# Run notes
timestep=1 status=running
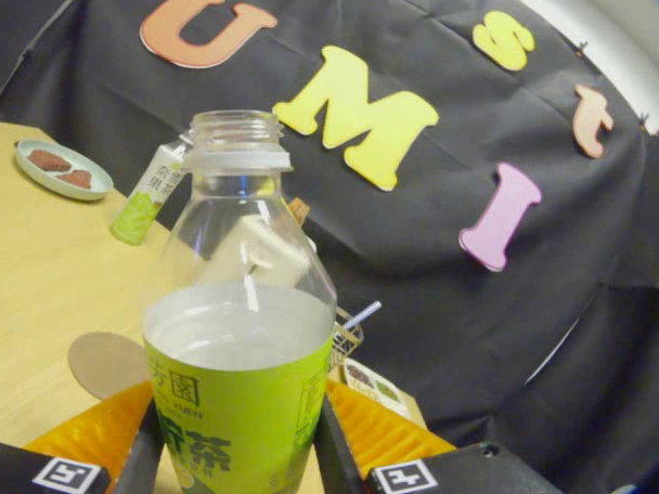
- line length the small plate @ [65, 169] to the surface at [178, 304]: 26 inches.
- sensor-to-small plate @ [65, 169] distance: 20 inches.
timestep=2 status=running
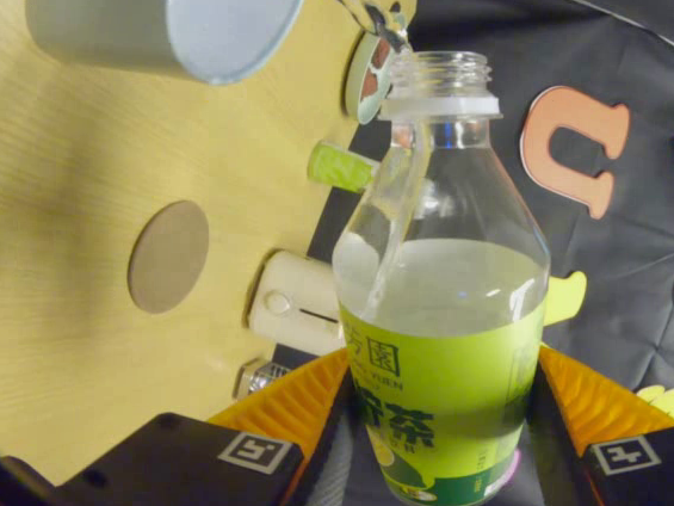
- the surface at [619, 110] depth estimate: 26 inches.
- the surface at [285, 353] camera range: 31 inches.
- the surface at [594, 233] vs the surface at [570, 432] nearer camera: The surface at [570, 432].
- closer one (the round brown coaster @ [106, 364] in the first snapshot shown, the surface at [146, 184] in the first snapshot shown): The round brown coaster @ [106, 364] in the first snapshot shown.
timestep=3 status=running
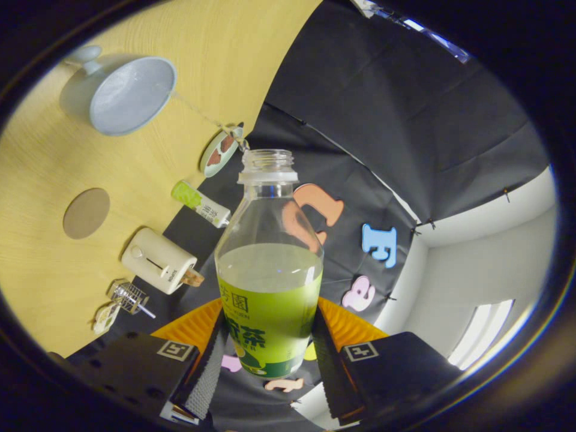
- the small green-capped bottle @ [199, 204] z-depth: 18 inches.
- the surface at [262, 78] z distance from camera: 20 inches.
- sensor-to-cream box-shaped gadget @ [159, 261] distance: 15 inches.
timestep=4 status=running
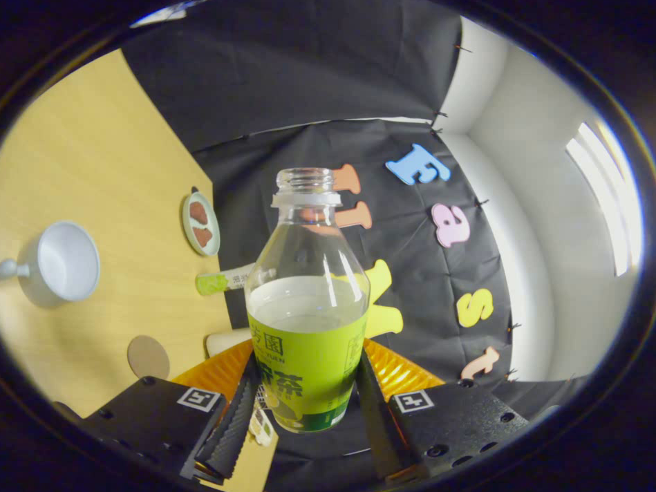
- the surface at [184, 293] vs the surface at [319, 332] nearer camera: The surface at [319, 332].
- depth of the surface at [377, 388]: 3 inches.
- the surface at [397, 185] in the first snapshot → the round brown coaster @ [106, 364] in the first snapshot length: 26 inches.
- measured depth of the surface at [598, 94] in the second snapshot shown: 26 inches.
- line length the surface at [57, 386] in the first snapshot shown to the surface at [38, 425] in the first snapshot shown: 2 inches.
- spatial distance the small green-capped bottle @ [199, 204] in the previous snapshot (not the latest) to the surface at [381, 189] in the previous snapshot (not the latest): 40 inches.
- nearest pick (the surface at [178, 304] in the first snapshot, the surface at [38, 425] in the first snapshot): The surface at [178, 304] in the first snapshot.
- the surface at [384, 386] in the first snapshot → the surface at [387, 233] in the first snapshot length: 14 inches.
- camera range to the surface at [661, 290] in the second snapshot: 28 inches.
